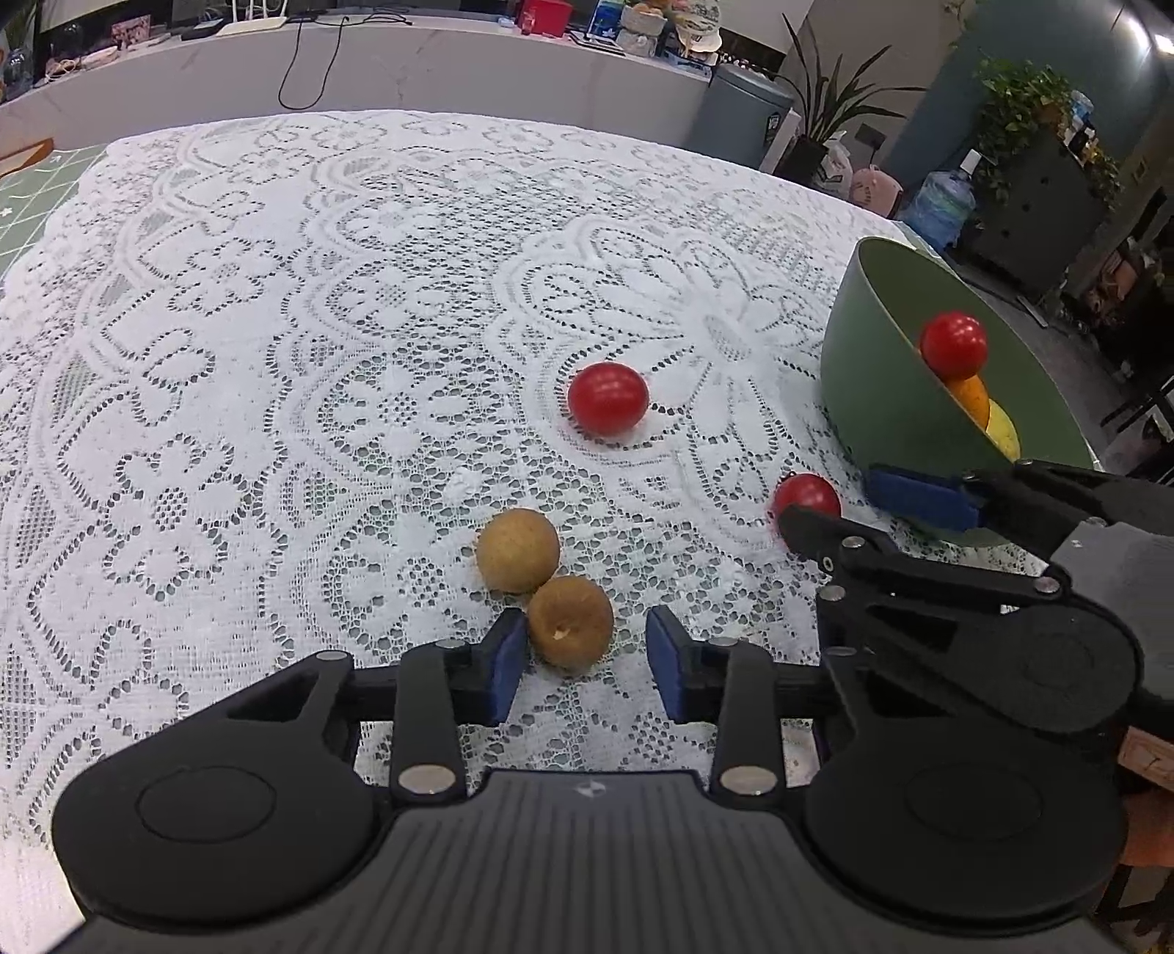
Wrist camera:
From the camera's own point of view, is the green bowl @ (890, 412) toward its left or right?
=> Right.
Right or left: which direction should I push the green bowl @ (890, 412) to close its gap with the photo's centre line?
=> Left.
